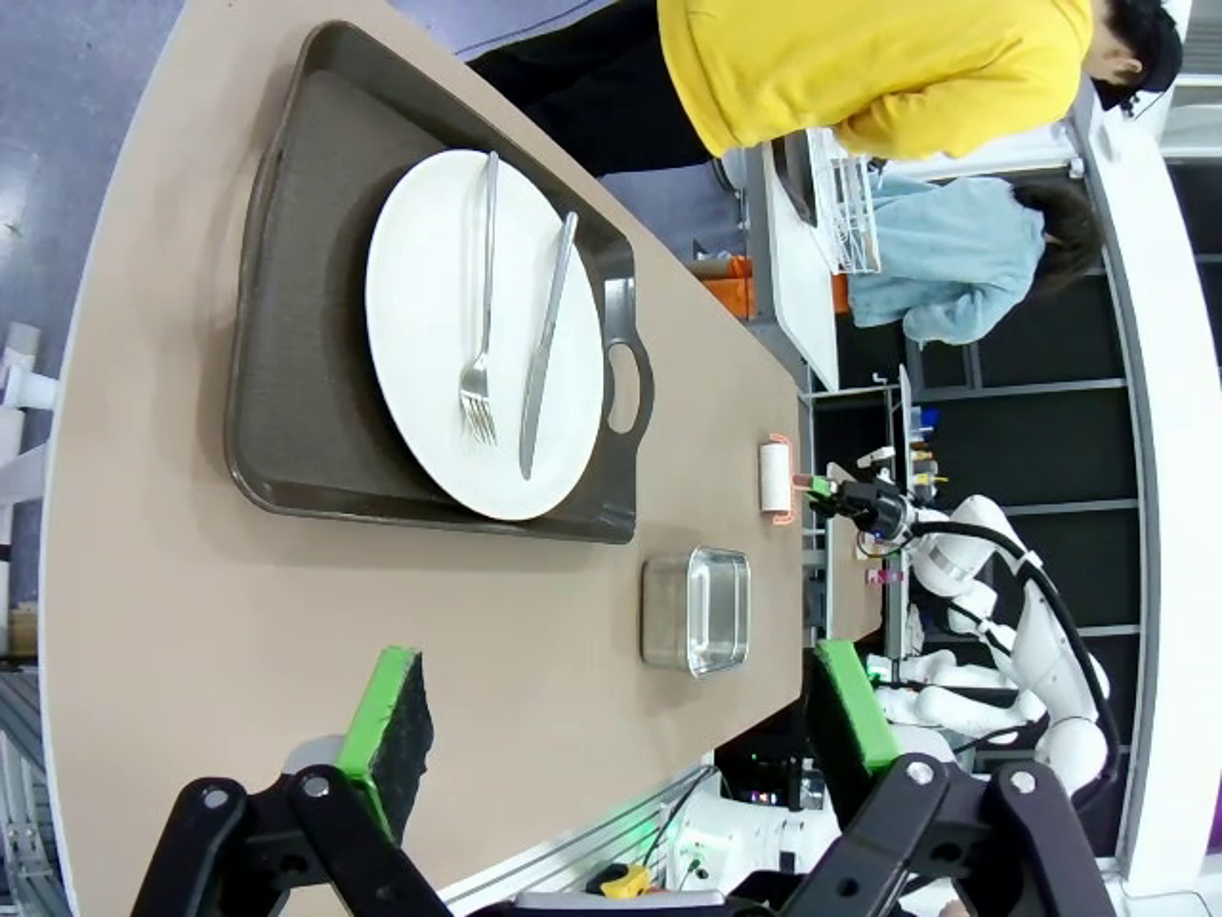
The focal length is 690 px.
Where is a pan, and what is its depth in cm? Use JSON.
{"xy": [692, 608], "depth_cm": 63.2}
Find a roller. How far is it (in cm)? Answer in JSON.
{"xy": [778, 480], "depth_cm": 105.4}
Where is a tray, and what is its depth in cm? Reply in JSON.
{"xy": [289, 287], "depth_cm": 33.1}
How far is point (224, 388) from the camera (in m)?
0.300
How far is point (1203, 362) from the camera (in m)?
2.990
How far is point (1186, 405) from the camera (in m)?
3.050
